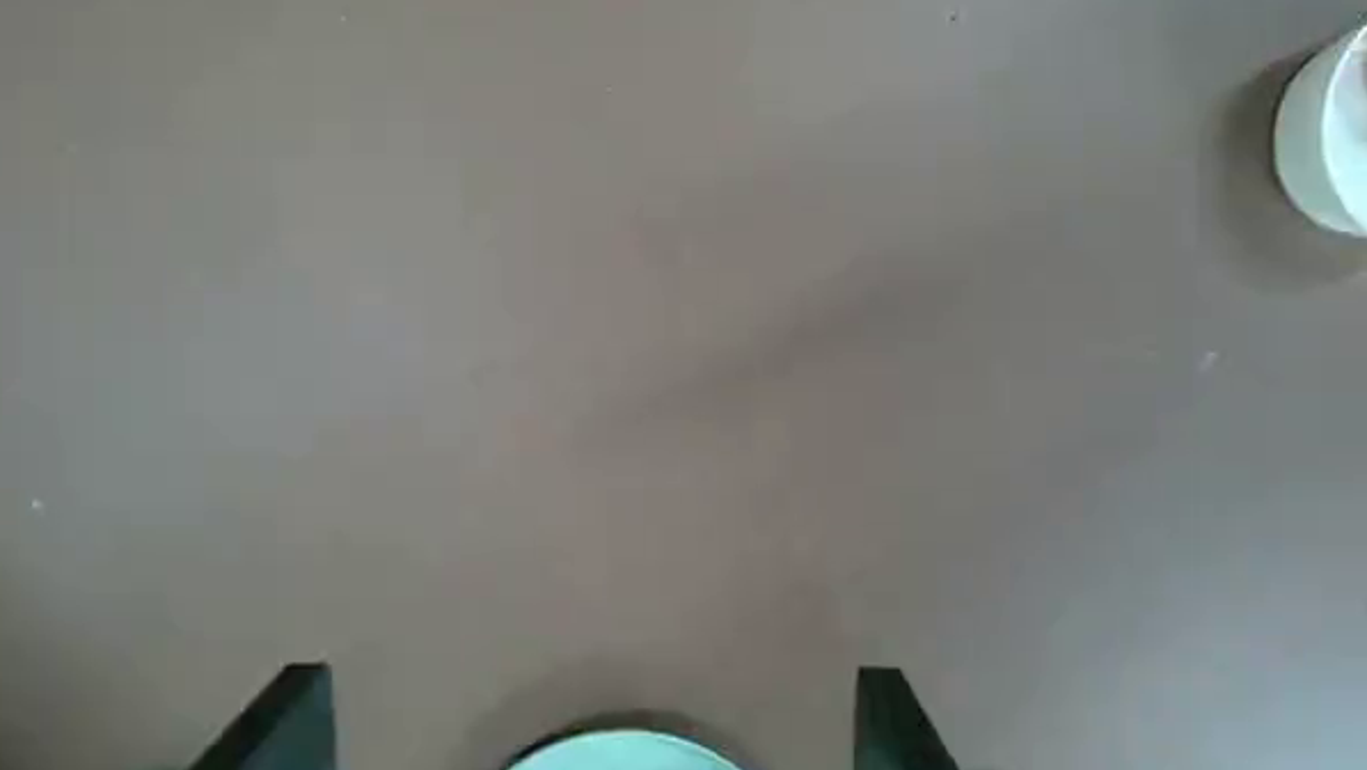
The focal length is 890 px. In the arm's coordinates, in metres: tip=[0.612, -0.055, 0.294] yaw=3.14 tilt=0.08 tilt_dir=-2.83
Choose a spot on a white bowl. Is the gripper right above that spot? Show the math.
White bowl: at (1326, 108)
Going straight down, the gripper lands at: (595, 432)
Offset right in the picture ≈ 0.340 m
Offset up in the picture ≈ 0.152 m
Picture right, in the arm's axes = (cos(yaw), sin(yaw)) = (cos(3.14), sin(3.14)) = (-1.000, 0.002)
Picture up, in the arm's axes = (-sin(yaw), cos(yaw)) = (-0.002, -1.000)
Move = offset right × picture right + offset up × picture up = 0.340 × (-1.000, 0.002) + 0.152 × (-0.002, -1.000) = (-0.340, -0.151) m
Target = tip + move = (0.612, -0.055) + (-0.340, -0.151) = (0.272, -0.206) m
Length of the move = √((-0.340)² + (-0.151)²) = 0.372 m
Lined up (within 0.02 m)? 0.372 ≥ 0.02, so no
